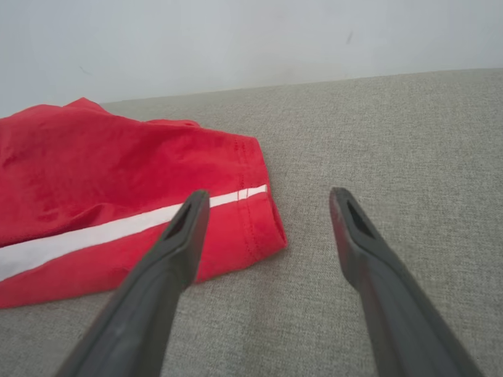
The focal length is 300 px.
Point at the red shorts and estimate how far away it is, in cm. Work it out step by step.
Position in the image: (70, 173)
Edge pixels: (65, 105), (90, 293)
Apparent size = √((90 − 65)² + (293 − 105)²) = 190 px
Actual size ≈ 12.0 cm
Depth = focal length × actual size / apparent size = 300 × 12.0 / 190 = 18.9 cm
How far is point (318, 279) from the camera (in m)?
0.15
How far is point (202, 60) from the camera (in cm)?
53.5
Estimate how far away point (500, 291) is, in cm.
12.6
